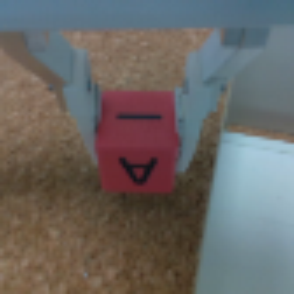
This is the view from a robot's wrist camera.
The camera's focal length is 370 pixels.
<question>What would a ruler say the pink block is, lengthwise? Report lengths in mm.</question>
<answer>53</answer>
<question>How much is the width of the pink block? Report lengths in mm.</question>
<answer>37</answer>
